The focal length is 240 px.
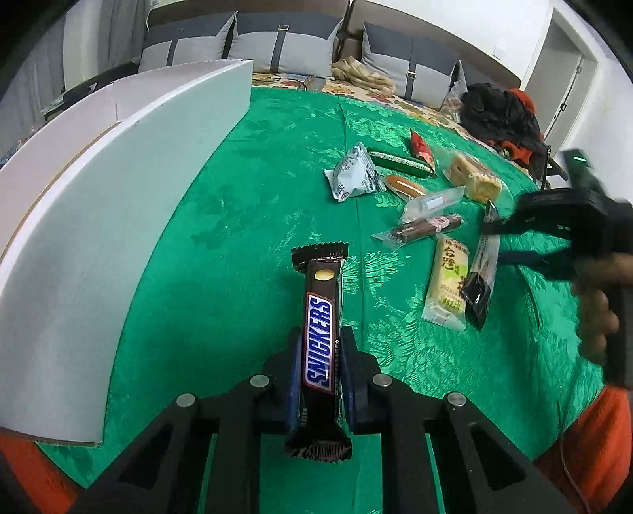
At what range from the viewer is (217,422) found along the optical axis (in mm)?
61

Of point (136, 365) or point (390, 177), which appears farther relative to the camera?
point (390, 177)

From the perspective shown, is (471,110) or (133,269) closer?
(133,269)

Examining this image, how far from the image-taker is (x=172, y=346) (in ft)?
0.424

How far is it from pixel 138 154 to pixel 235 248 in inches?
4.10

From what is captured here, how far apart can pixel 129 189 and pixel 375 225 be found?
20.6 centimetres

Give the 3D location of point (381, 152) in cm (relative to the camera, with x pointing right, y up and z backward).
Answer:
(8.1, 15.8, -28.9)

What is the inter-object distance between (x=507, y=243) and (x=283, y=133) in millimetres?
358

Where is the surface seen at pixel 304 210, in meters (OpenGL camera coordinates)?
(-0.014, 0.057, -0.220)

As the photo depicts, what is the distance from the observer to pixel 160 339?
129 mm

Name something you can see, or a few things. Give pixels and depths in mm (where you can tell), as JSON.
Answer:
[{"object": "black-and-clear packet", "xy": [482, 276]}, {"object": "pale green-and-yellow bar", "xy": [447, 285], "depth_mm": 178}, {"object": "green stick", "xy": [400, 162], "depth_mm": 291}, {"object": "Snickers", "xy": [321, 344], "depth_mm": 99}, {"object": "white box", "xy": [79, 245]}, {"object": "silver-white pouch", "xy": [351, 178], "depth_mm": 226}]

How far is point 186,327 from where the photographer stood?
13.9cm

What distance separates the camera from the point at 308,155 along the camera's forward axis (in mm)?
283

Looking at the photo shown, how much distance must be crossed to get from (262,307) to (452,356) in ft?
0.474

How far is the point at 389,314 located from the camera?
17.2 cm

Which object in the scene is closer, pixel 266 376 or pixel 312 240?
pixel 266 376

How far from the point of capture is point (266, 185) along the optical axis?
232 millimetres

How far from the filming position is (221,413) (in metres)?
0.064
